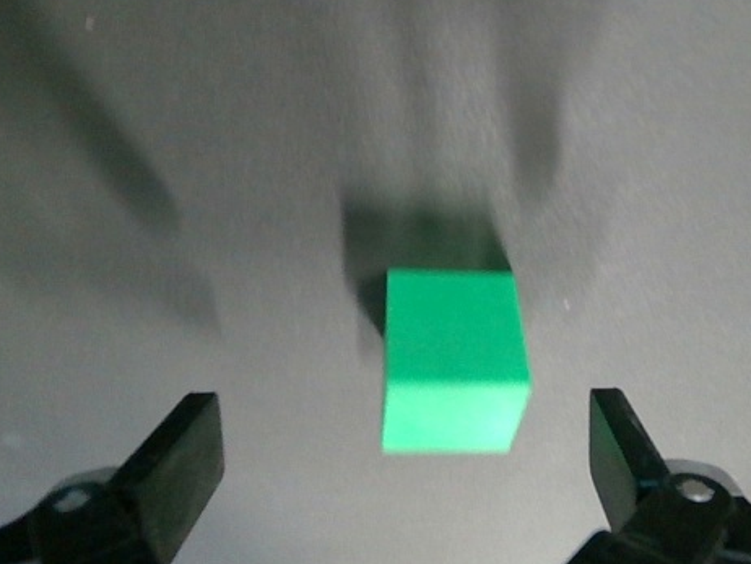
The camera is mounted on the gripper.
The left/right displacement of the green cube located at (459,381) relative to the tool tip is 1.3 cm to the right.
